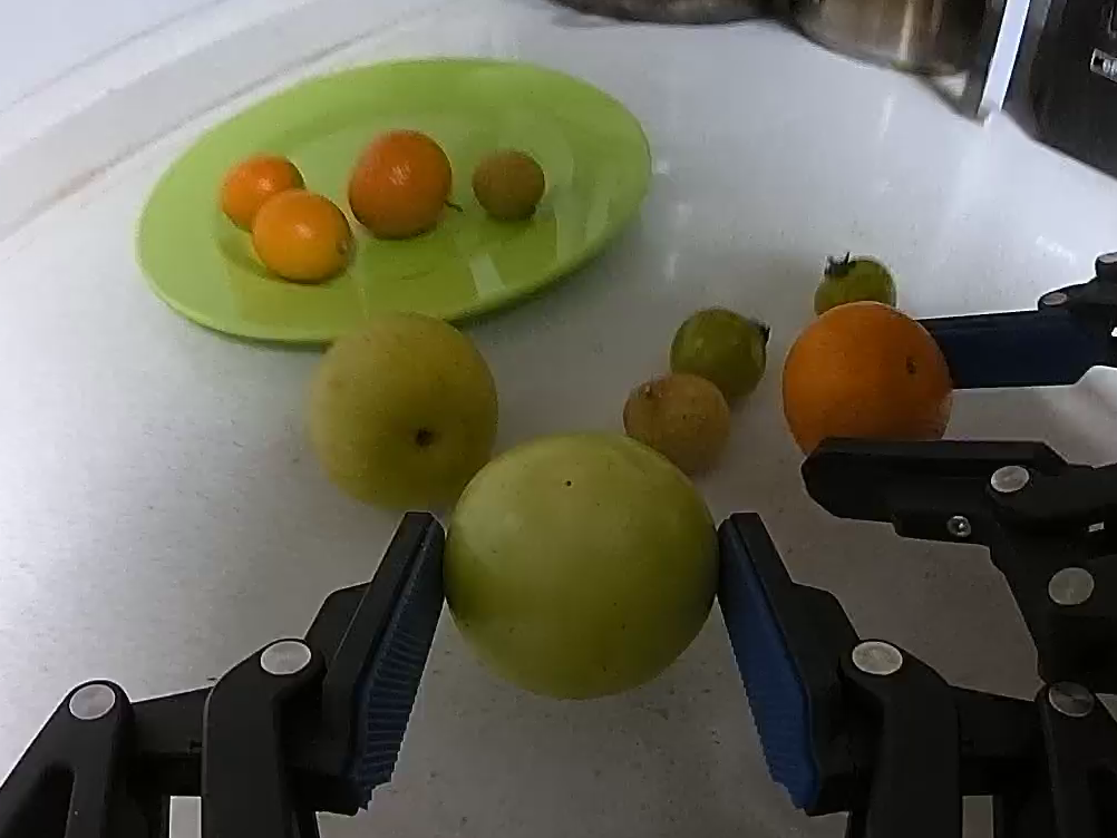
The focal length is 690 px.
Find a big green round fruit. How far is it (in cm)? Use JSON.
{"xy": [584, 544], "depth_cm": 10.1}
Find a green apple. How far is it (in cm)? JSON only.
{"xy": [405, 408], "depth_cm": 15.4}
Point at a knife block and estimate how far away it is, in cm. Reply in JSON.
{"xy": [1098, 81], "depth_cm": 31.5}
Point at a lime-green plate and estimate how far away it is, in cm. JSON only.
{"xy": [466, 268], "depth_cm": 23.7}
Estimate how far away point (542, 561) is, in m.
0.10
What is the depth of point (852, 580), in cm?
16.3
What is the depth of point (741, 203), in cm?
28.6
